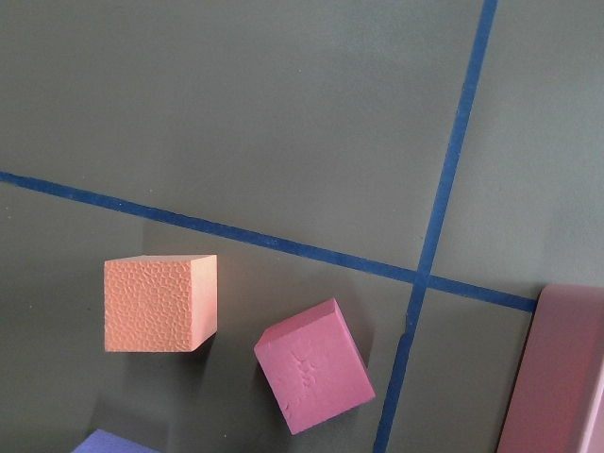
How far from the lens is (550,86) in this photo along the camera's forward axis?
32.8 centimetres

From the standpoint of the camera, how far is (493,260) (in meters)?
0.331

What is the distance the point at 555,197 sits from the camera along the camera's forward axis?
32.8 cm

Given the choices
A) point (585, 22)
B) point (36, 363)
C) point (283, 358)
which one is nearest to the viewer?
point (283, 358)

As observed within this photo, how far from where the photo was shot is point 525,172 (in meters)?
0.329

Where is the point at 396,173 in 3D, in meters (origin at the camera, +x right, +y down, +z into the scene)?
(0.072, -0.040, 0.335)

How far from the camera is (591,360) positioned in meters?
0.243

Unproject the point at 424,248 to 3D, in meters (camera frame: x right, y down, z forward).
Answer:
(0.093, 0.018, 0.334)

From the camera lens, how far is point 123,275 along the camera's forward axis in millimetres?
287

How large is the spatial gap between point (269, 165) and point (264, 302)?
107 mm

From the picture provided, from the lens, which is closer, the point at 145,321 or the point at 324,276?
the point at 145,321

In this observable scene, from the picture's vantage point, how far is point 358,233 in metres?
0.337

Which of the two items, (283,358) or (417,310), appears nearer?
(283,358)

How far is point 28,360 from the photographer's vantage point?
1.162 ft

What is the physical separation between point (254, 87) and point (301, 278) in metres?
0.155

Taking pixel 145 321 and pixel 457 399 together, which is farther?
pixel 457 399

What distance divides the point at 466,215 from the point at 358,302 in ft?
0.348

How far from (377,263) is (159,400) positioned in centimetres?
20.5

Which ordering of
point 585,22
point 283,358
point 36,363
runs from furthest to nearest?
point 36,363
point 585,22
point 283,358

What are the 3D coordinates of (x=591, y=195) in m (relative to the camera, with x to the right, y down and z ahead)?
(0.216, -0.022, 0.326)

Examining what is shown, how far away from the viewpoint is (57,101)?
35.3cm

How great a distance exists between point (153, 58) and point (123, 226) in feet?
0.447

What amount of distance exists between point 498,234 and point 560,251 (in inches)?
1.85
